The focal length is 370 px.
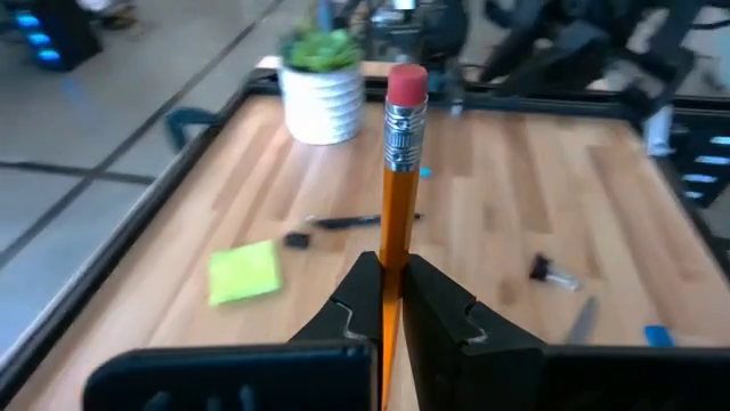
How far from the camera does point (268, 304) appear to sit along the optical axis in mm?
417

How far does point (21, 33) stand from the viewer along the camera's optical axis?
2.652m

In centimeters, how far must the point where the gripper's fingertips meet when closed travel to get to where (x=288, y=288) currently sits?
34.6

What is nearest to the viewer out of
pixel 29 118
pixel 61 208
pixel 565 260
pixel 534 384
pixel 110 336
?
pixel 534 384

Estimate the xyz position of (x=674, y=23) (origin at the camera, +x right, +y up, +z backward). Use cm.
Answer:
(22.6, 13.6, -26.9)

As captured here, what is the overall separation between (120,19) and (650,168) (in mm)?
4443

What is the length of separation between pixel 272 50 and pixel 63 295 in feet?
10.126

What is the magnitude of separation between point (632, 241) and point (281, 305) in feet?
1.464

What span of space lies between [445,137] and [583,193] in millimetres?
233

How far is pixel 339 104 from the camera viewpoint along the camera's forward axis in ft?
1.915

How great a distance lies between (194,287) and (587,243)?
0.491 meters

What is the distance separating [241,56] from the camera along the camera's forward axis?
304.4cm

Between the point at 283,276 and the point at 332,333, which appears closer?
the point at 332,333

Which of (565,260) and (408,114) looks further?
(565,260)

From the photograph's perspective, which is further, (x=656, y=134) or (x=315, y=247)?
(x=656, y=134)

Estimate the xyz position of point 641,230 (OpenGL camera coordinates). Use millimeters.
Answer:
(363, -28, -484)

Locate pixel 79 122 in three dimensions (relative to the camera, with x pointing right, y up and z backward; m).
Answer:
(-1.883, 0.561, -2.390)

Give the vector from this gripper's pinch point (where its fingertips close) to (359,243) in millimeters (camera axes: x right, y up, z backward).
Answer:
(-20, -26, -368)

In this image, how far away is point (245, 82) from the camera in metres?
0.765

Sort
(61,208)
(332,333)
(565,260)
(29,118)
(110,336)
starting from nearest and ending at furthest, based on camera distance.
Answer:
(332,333) → (110,336) → (565,260) → (61,208) → (29,118)

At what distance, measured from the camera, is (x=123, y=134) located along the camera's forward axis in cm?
228.8

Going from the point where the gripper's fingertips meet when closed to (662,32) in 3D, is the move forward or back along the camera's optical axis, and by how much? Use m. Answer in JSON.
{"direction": "forward", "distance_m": 0.162}

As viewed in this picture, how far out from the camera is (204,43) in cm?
321.7

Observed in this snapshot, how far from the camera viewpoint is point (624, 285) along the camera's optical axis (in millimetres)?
425

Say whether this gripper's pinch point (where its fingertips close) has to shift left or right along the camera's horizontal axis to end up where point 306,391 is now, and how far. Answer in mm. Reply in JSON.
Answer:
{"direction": "left", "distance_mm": 16}

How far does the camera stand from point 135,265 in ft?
1.503

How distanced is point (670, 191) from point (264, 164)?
0.617 meters
